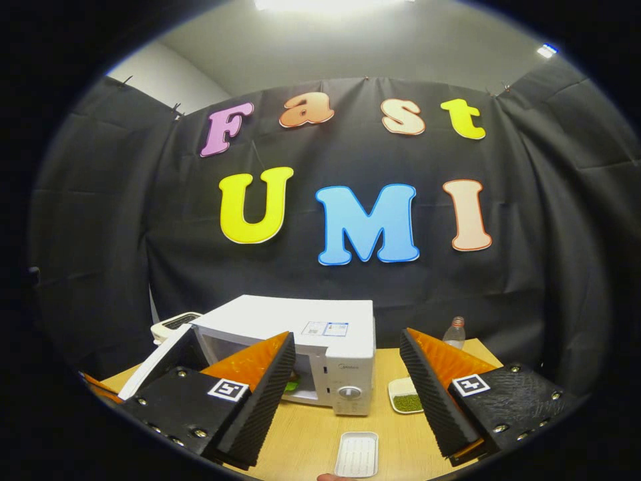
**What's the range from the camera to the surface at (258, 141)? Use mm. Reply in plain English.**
797 mm.

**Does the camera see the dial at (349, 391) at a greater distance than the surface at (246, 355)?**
Yes.

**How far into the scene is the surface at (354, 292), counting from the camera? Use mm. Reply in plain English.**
That's 718 mm.

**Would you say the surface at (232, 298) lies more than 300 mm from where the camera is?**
Yes.

